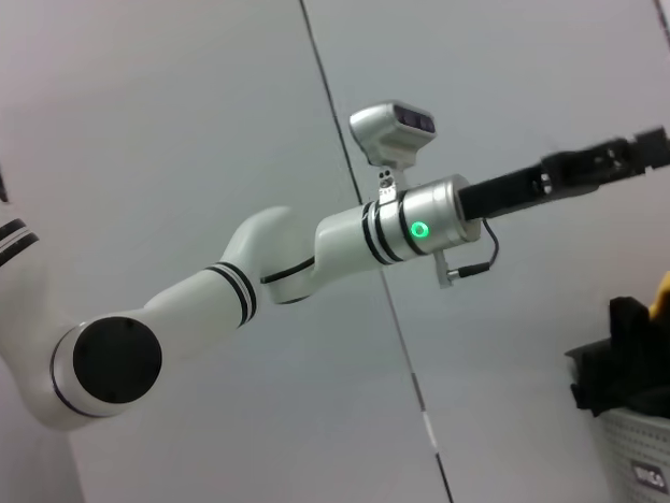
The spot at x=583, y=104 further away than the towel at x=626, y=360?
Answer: Yes
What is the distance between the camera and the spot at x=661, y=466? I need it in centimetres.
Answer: 54.0 centimetres.
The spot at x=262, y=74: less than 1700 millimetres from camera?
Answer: Yes
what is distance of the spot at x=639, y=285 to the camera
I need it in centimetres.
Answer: Close to 72.2 centimetres.
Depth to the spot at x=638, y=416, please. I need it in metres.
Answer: Around 0.568 metres.
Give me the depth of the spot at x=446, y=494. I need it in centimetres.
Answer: Close to 72.4 centimetres.
